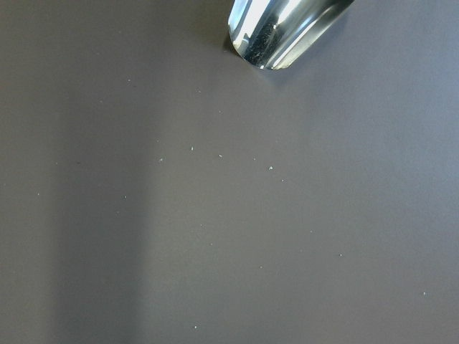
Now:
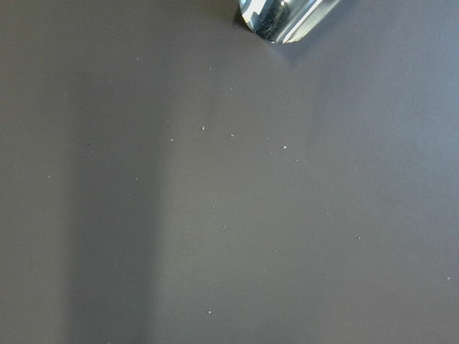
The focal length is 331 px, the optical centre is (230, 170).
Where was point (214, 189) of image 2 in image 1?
[201, 208]
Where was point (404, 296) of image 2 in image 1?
[382, 310]
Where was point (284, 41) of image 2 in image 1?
[272, 67]
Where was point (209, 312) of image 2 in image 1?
[196, 326]
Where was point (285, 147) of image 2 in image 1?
[271, 168]
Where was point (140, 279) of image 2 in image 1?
[128, 295]
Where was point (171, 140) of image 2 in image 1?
[161, 159]
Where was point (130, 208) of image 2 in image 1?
[119, 225]
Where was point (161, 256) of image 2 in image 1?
[148, 273]
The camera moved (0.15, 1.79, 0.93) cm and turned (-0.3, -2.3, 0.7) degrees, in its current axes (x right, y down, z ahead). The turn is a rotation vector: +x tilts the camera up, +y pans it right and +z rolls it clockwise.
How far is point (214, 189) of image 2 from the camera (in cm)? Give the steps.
In image 1: (201, 208)
Lens distortion: small
Without the rotation = (201, 208) rotated by (0.3, 2.3, -0.7) degrees = (215, 206)
Shift in y = 206 - 189 = 17 px
Pixels from centre = 206 - 170 = 36 px
Depth = (focal length * move down - pixels from centre * move ahead) / shift = (331 * 1.79 - 36 * 0.93) / 17 = (592.49 - 33.48) / 17 = 559.01 / 17 = 32.9 cm
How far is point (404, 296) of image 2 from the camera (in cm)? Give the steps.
In image 1: (382, 310)
Lens distortion: small
Without the rotation = (382, 310) rotated by (0.3, 2.3, -0.7) degrees = (400, 309)
Shift in y = 309 - 296 = 13 px
Pixels from centre = 309 - 170 = 139 px
Depth = (focal length * move down - pixels from centre * move ahead) / shift = (331 * 1.79 - 139 * 0.93) / 13 = (592.49 - 129.27) / 13 = 463.22 / 13 = 35.6 cm
